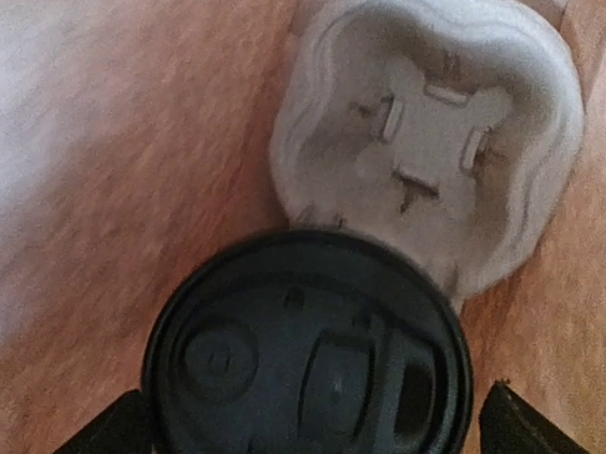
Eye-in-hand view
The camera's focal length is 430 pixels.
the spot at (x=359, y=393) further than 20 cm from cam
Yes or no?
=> No
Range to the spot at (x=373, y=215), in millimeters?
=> 178 mm
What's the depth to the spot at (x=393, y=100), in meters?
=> 0.168 m
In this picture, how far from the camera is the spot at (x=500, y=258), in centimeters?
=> 15.9 cm
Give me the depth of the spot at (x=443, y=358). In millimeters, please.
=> 89 mm
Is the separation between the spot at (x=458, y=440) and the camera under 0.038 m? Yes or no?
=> No
